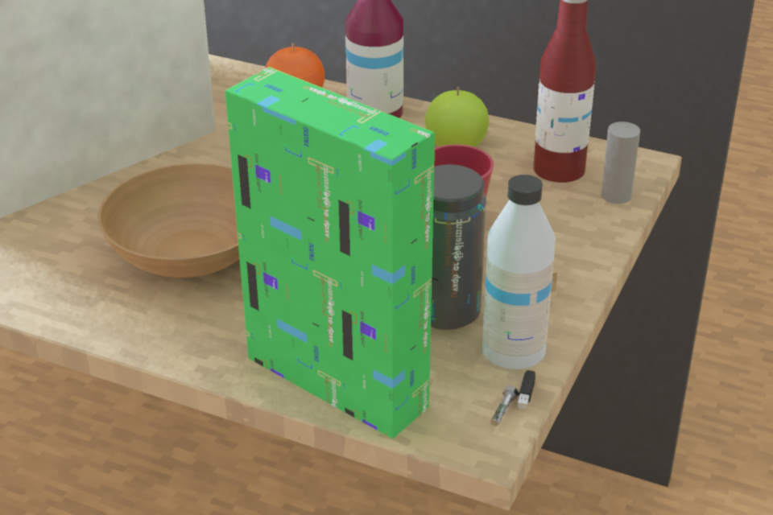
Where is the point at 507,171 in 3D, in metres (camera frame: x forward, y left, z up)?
(1.494, -0.140, 0.099)

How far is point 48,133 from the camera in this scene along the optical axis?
141.3 cm

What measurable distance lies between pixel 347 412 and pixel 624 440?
45.09 inches

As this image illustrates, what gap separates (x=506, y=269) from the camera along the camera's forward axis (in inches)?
45.25

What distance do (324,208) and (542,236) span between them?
0.688 ft

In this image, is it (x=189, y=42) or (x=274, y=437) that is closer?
(x=189, y=42)

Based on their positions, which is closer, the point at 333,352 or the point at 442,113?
the point at 333,352

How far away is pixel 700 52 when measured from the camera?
1763 millimetres

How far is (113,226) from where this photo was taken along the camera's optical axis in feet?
4.424

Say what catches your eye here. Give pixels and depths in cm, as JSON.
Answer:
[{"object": "bottle", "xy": [518, 278], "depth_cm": 115.1}, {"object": "bolt", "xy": [507, 397], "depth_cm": 116.5}]

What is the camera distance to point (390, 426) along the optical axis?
1130 millimetres

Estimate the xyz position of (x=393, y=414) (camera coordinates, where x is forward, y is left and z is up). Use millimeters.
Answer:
(1119, -6, -135)

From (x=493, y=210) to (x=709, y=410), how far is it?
43.76 inches

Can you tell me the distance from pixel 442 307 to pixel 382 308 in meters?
0.187

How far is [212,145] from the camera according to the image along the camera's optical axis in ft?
5.067

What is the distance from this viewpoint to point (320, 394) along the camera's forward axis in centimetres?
117.6

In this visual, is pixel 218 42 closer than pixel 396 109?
No

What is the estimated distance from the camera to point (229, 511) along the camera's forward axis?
7.153ft
